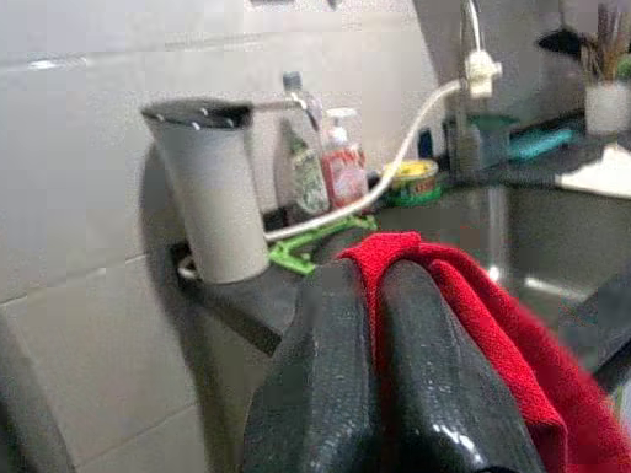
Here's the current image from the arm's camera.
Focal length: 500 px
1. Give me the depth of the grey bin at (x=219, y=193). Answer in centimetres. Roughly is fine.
In camera coordinates, the grey bin at (x=219, y=193) has a depth of 66 centimetres.
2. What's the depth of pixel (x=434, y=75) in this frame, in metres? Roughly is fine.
The camera sees pixel (x=434, y=75) at a depth of 1.03 metres.
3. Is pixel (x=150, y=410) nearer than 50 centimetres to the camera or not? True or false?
false
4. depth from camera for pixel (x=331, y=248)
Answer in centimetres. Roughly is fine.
Looking through the camera, pixel (x=331, y=248) is about 75 centimetres away.
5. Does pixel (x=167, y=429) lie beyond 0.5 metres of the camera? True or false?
true
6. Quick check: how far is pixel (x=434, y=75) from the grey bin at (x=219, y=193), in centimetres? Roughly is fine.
Straight-line distance, pixel (x=434, y=75) to the grey bin at (x=219, y=193): 60 centimetres.
